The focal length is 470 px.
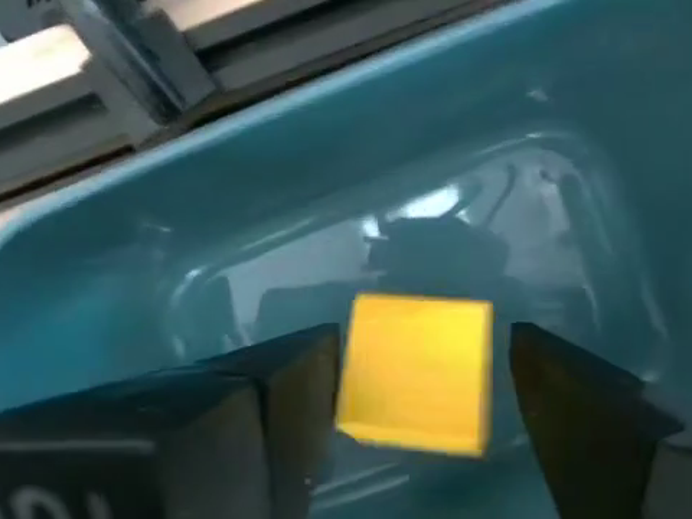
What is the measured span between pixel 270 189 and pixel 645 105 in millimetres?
86

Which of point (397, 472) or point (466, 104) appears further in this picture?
point (397, 472)

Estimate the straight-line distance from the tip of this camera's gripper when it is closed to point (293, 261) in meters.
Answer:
0.049

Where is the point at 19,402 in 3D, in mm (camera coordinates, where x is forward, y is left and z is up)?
(101, 68, -30)

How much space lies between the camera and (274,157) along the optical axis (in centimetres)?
9.6

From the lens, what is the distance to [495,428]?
0.132 m

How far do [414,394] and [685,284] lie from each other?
75 millimetres

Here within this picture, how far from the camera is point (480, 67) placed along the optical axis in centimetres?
8.5

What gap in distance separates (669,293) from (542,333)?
1.97 inches

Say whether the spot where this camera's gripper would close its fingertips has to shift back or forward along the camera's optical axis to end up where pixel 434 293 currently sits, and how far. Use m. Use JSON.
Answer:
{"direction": "forward", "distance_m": 0.024}

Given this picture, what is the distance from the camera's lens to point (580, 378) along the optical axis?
72 mm

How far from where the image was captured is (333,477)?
0.138 m

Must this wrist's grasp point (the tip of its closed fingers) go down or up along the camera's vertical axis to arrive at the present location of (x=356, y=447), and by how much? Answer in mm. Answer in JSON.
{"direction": "down", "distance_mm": 35}

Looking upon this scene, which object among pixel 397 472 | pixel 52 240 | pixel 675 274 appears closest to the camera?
pixel 52 240

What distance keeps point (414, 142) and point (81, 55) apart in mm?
106

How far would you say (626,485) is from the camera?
0.060 metres

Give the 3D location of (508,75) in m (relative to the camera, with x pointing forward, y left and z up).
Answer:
(0.094, -0.034, 0.038)

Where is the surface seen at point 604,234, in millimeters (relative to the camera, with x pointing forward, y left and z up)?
(125, -72, 7)

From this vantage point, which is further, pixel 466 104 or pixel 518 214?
pixel 518 214

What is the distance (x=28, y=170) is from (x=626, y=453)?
150 millimetres

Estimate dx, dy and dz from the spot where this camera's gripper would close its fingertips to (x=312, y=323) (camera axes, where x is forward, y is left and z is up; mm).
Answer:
(30, 28, 1)

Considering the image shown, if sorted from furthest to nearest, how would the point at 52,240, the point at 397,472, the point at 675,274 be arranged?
1. the point at 397,472
2. the point at 675,274
3. the point at 52,240

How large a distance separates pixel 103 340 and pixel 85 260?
24 mm

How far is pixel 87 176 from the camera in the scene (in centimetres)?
13.6

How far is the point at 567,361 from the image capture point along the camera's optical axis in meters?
0.080

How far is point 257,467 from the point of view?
2.24 inches

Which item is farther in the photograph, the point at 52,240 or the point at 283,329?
the point at 283,329
